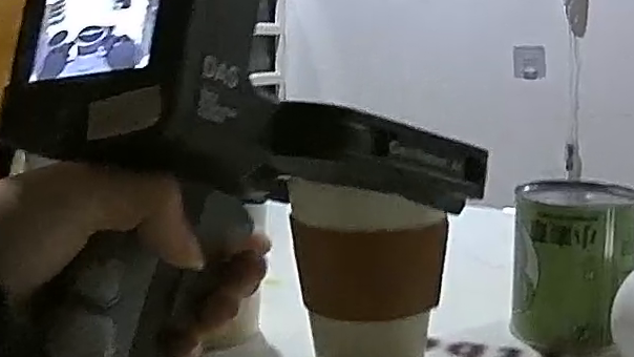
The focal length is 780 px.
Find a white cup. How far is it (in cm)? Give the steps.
Location: (371, 321)
Opposite edges: (301, 279), (437, 294)
Apparent size = √((437 - 301)² + (294 - 279)²) = 137 px
Actual size ≈ 6.4 cm
Distance from the camera = focal length × actual size / apparent size = 780 × 6.4 / 137 = 36.4 cm
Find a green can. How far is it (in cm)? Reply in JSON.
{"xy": [575, 231], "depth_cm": 38.9}
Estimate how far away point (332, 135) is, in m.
0.251
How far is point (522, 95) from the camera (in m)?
1.272
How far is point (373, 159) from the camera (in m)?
0.257
